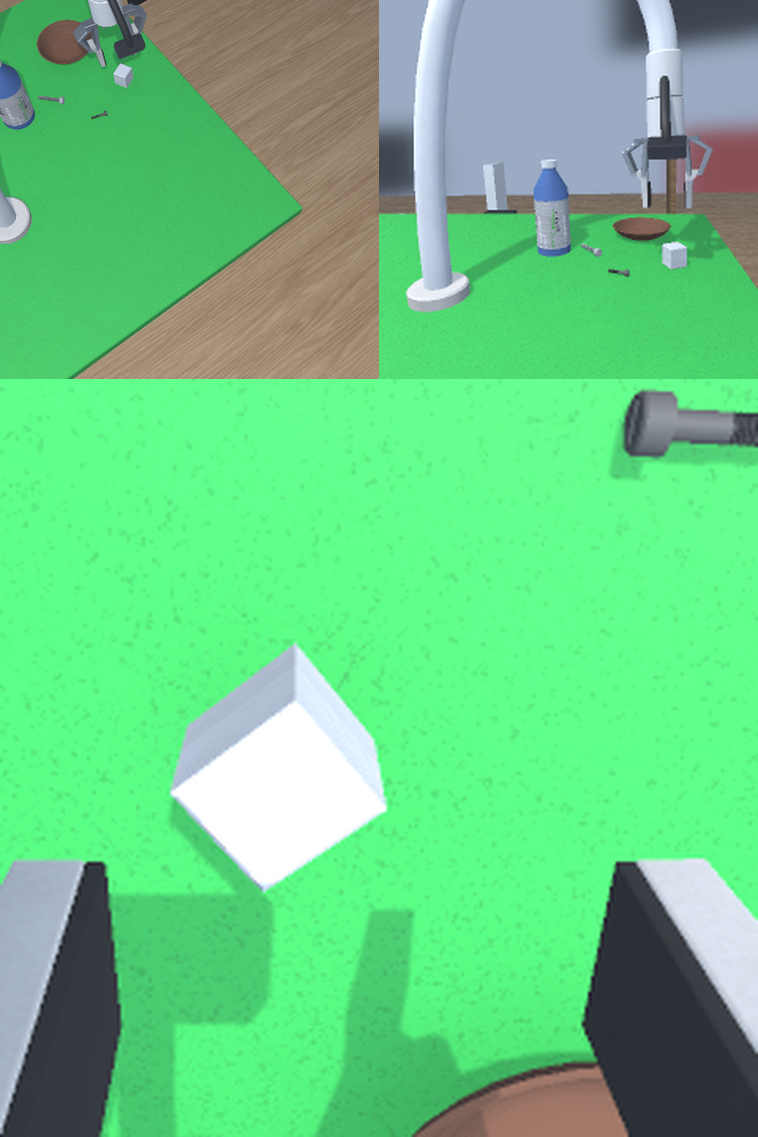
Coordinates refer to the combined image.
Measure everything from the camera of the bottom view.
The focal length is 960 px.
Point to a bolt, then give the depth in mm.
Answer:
(710, 426), 186 mm

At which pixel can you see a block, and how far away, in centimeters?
[279,770], 17.7 centimeters

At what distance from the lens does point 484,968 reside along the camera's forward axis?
245 mm

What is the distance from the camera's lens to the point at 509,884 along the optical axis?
0.770ft

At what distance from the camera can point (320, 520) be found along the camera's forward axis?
195mm

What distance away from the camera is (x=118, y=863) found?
0.735ft

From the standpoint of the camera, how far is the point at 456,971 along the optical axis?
0.24m

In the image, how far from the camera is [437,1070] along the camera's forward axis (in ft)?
0.84

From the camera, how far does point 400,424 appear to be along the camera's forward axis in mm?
189

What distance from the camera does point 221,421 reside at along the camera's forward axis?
0.19m

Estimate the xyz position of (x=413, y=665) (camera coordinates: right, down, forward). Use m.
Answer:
(0.007, -0.020, 0.210)
